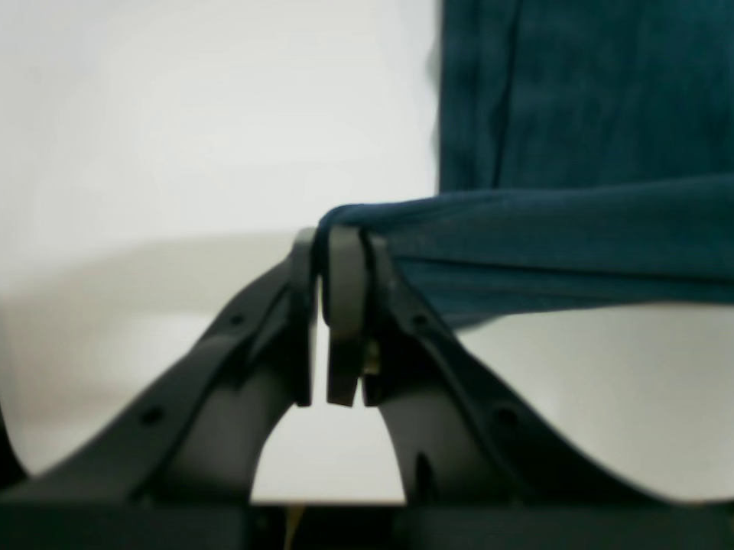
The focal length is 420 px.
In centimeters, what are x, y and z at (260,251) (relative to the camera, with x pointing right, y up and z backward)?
(-5.5, 1.2, -21.1)

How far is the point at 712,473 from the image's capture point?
0.627 feet

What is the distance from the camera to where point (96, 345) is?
0.797 feet

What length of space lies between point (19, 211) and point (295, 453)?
0.220 meters

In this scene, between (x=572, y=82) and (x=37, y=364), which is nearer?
(x=572, y=82)

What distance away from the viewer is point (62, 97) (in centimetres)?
21.8

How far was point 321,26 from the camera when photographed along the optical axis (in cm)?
18.8

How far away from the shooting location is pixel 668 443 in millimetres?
192

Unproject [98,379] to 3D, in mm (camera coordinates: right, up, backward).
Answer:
(-169, -65, -247)

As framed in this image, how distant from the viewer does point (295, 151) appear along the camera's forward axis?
0.199 meters

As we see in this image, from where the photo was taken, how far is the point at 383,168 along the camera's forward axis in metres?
0.192

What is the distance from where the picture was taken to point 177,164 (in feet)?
0.697

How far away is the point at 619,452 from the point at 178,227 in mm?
242

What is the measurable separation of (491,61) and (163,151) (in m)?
0.165

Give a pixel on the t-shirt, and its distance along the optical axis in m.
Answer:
[602,237], 0.181 m

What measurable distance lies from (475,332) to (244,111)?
15.5 cm
